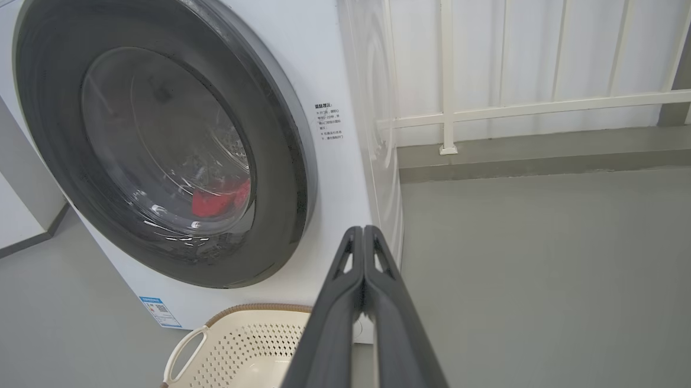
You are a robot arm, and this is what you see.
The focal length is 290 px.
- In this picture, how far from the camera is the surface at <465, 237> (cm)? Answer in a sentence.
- The distance from the camera to the surface at <465, 237> is 90.2 centimetres.
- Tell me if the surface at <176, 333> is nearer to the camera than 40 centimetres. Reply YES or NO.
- NO
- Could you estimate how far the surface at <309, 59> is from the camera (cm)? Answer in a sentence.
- From where the picture was taken, the surface at <309, 59> is about 35.5 centimetres away.
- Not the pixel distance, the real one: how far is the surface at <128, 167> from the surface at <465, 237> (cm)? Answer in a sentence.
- From the surface at <128, 167> to the surface at <465, 237> it is 88.3 centimetres.
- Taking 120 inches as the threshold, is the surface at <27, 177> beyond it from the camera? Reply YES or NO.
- NO
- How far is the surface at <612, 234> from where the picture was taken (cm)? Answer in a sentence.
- The surface at <612, 234> is at a depth of 78.5 centimetres.
